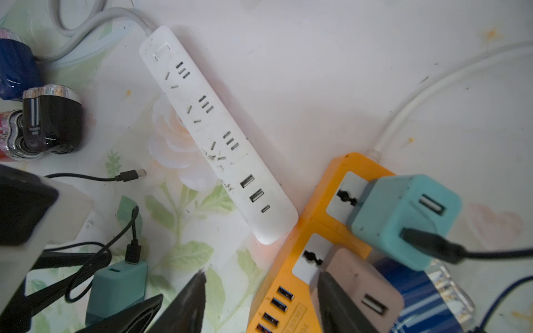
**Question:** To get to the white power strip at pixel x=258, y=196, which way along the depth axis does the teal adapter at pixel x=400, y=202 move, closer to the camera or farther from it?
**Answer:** farther

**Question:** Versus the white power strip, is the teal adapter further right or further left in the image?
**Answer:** right

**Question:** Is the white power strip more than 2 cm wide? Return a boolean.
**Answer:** true

